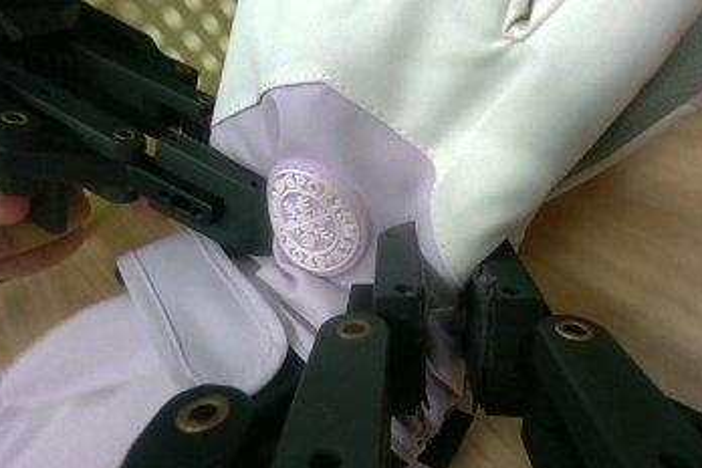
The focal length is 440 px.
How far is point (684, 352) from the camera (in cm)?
12.4
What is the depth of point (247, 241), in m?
0.109
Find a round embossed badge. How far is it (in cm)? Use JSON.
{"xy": [319, 216], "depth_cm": 9.3}
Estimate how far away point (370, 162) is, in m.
0.088
